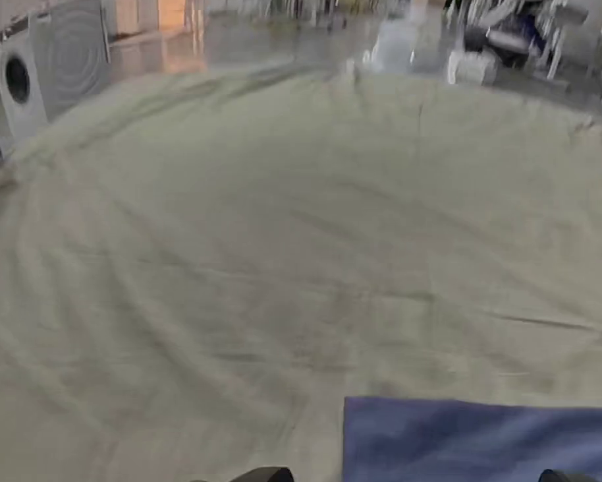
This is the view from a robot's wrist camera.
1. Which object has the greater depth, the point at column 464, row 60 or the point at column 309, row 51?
The point at column 309, row 51
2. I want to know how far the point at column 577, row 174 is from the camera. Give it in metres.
0.463 m
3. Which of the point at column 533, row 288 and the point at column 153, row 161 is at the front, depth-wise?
The point at column 533, row 288
